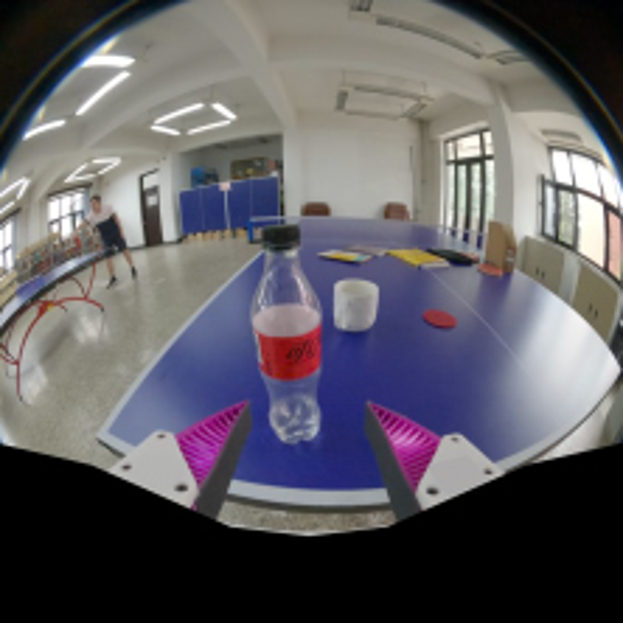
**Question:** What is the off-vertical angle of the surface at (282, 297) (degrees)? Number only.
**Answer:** 21

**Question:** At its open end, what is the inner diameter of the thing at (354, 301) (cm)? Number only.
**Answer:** 8

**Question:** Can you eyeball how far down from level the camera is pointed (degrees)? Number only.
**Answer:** 26

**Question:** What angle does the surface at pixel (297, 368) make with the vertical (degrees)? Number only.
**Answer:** 2

